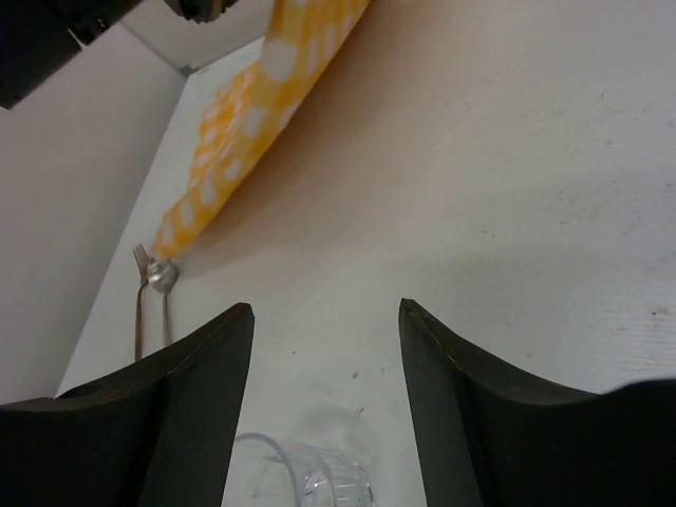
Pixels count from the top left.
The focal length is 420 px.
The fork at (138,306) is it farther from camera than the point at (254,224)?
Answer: yes
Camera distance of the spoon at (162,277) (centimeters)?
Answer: 52.9 centimeters
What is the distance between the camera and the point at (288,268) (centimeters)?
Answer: 41.5 centimeters
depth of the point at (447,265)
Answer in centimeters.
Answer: 31.1 centimeters
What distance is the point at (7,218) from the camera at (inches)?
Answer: 25.0 inches
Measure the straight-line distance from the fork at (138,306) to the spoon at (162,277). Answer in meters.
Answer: 0.069 meters
